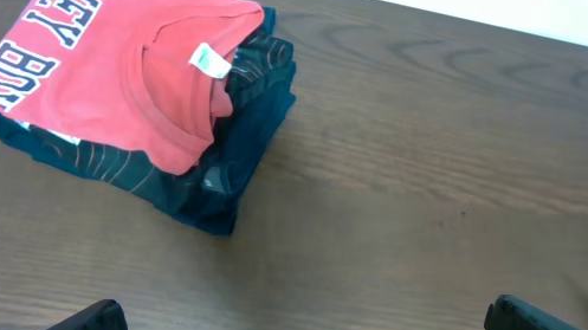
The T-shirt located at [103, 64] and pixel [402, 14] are 48 cm apart.
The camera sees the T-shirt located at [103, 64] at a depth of 36 cm.
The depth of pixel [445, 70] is 61 cm.
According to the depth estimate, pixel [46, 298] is 38 cm from the camera.
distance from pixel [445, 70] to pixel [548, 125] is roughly 19 cm
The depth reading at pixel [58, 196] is 42 cm.
